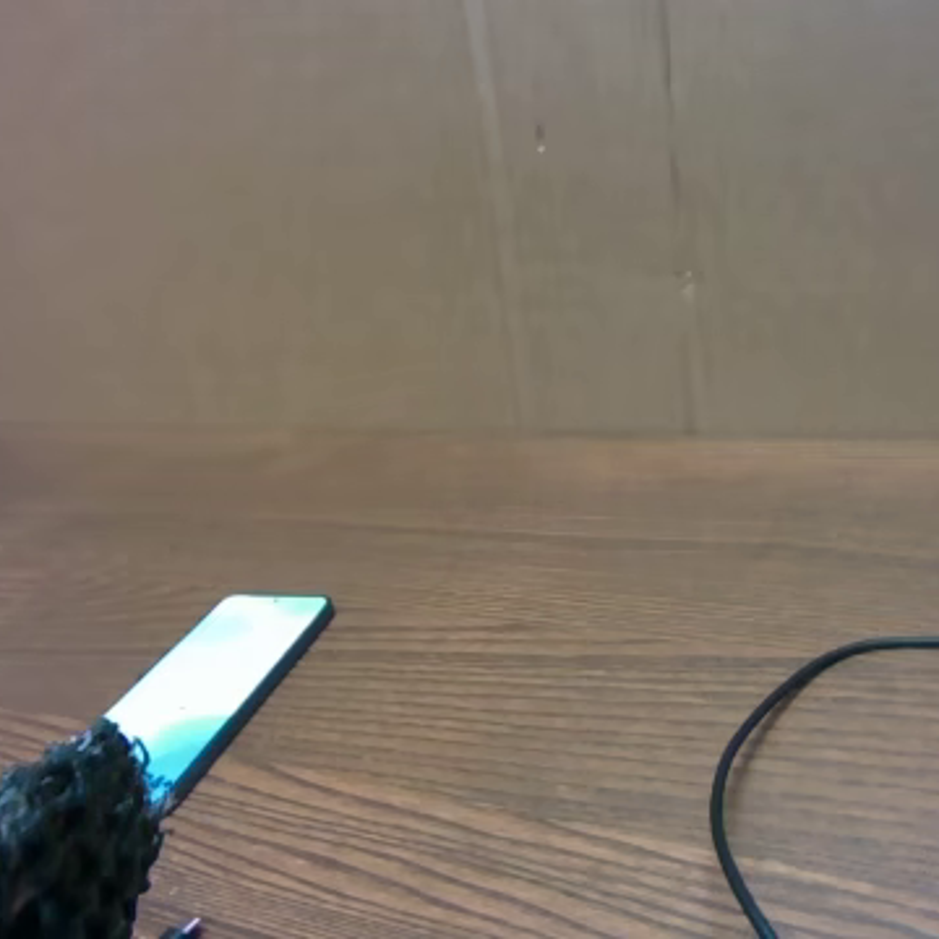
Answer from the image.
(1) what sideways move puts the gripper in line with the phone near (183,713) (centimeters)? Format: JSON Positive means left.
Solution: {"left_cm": 19}
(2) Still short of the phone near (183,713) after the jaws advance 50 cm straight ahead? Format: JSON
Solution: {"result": false}
